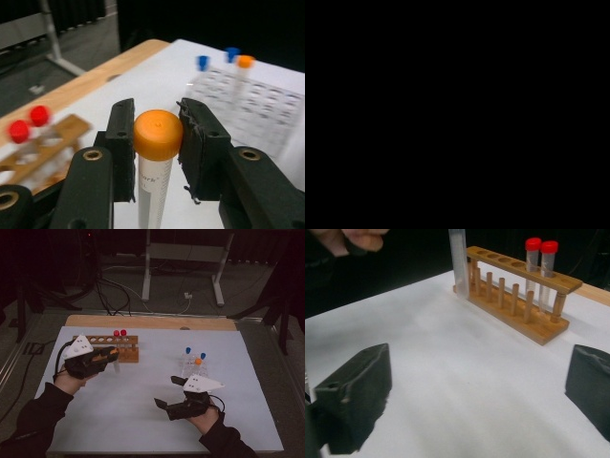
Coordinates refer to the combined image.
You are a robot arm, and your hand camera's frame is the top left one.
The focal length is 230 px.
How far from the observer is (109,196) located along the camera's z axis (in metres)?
0.06

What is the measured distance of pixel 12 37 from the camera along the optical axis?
1.46 meters

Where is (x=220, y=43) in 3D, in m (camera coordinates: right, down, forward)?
(0.331, -0.348, 1.161)

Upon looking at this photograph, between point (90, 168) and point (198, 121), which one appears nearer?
point (90, 168)

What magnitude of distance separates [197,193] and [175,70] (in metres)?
0.48

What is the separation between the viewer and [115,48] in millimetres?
2025

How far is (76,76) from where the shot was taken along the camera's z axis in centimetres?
161.8

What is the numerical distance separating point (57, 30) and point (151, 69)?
195.4cm

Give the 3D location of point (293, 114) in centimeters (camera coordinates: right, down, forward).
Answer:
(18.8, 0.0, 32.5)

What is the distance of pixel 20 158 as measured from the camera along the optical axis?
22.1cm

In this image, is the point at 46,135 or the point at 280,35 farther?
the point at 280,35

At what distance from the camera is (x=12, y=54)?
187.5 centimetres

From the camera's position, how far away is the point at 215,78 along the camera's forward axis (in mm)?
386

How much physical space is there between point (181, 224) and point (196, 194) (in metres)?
0.21

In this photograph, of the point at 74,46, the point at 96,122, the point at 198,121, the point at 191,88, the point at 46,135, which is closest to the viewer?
the point at 198,121

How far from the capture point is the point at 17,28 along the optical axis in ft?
4.78

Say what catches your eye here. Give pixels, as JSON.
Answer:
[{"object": "clear plastic tube", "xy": [154, 196]}]

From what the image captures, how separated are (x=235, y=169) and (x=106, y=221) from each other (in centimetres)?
3.9
